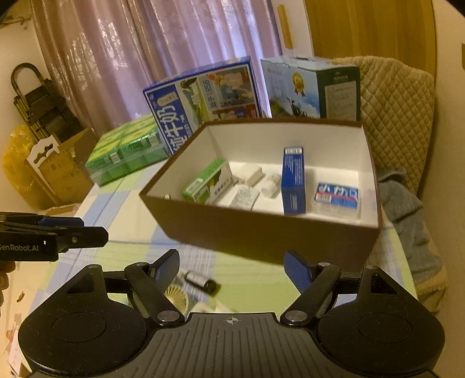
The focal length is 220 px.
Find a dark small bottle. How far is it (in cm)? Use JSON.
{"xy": [197, 280], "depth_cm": 30.4}
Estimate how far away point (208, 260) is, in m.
0.354
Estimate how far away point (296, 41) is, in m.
0.651
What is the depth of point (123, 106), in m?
1.478
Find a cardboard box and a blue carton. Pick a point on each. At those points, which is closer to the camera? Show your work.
Cardboard box: at (338, 155), depth ≈ 40.3 cm
Blue carton: at (293, 180), depth ≈ 34.3 cm
Comparison: 34.3 < 40.3
Closer to the camera: blue carton
